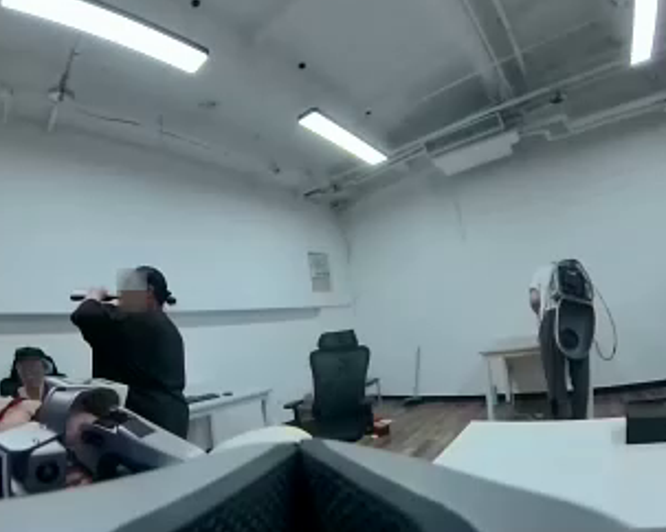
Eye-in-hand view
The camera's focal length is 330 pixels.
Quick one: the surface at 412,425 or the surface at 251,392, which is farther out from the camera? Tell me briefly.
Farther: the surface at 412,425
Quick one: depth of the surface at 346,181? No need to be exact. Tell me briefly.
4.3 m, roughly.
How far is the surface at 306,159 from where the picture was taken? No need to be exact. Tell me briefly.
Its depth is about 4.2 m.
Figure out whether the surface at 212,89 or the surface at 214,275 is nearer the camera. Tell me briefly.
The surface at 212,89 is nearer.
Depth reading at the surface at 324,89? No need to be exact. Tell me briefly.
I'd estimate 3.0 m.
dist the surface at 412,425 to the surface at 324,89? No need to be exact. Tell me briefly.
3.6 m
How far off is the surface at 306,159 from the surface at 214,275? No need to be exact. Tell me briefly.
Close to 2.0 m.
